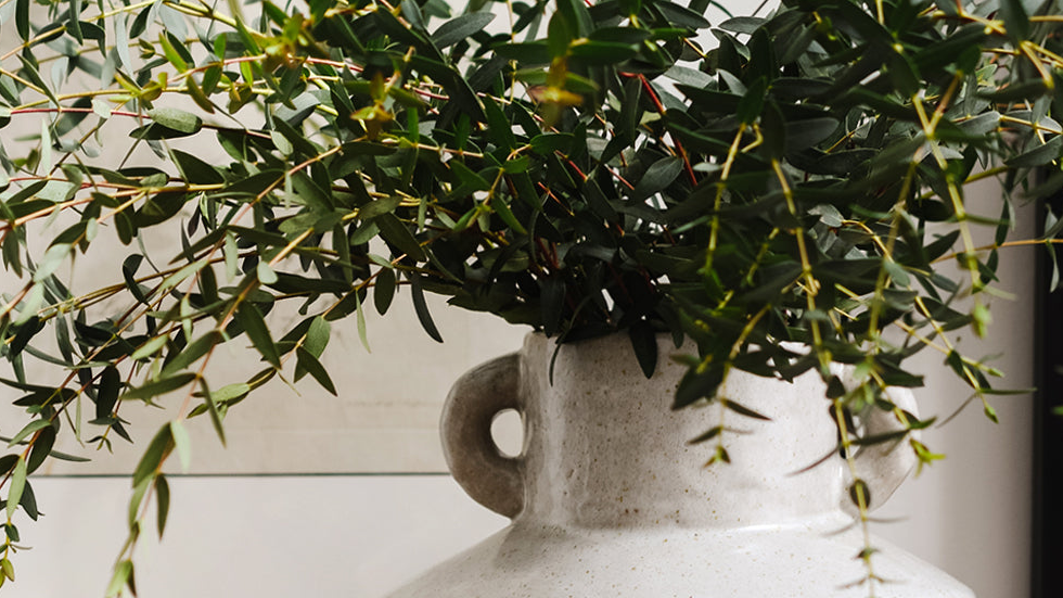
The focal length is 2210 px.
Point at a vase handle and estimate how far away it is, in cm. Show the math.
Pixel: (478, 434)
Endpoints: (481, 364), (492, 510)
Size in the image = sqrt((492 - 481)**2 + (510 - 364)**2) = 146 px
Physical size ~ 5.2 cm
Depth = focal length * physical size / size in the image = 2210 * 5.2 / 146 = 78.7 cm
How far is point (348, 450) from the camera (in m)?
0.93
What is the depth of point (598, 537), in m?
0.72
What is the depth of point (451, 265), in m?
0.71
